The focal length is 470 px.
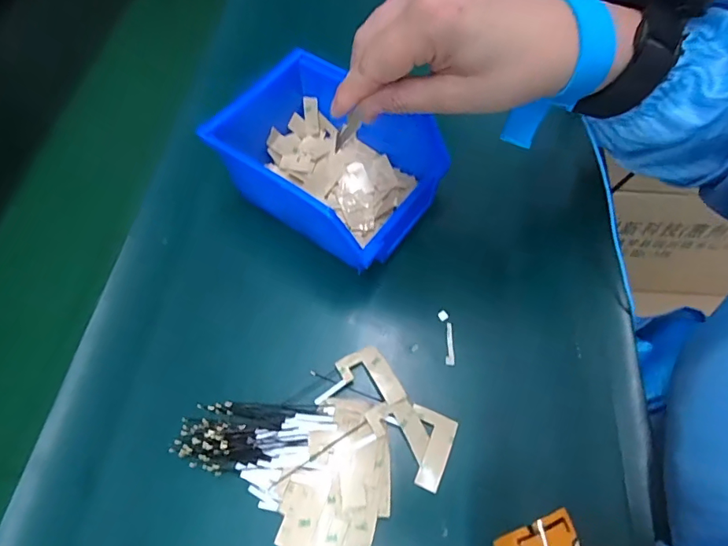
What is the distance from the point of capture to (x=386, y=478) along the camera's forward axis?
0.856ft

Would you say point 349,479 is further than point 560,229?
No

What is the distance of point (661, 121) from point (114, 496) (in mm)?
367

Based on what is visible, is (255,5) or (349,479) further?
(255,5)

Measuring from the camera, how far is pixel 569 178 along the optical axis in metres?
0.337

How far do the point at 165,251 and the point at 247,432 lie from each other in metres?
0.155

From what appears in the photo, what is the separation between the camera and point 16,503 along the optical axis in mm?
256

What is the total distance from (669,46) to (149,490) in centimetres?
36.4

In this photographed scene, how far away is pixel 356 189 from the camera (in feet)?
1.152

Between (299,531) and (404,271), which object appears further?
(404,271)

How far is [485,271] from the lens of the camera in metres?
0.338

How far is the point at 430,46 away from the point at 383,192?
148mm

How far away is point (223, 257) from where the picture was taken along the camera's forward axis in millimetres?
356

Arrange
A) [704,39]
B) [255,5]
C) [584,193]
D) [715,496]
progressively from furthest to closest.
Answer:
[255,5], [584,193], [704,39], [715,496]

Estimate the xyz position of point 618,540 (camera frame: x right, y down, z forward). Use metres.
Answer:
(0.135, 0.143, 0.248)

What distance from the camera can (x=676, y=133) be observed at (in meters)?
0.249

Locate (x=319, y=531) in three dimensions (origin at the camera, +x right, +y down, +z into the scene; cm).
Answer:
(-2.4, 13.7, 24.6)

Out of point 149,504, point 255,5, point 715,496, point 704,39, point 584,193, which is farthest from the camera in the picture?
point 255,5

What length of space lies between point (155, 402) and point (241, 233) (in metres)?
0.139

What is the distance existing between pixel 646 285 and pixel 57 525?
861mm

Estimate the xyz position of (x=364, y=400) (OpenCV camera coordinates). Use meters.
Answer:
(0.000, 0.078, 0.284)

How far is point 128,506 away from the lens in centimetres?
26.6

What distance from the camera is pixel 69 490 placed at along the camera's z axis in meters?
0.264
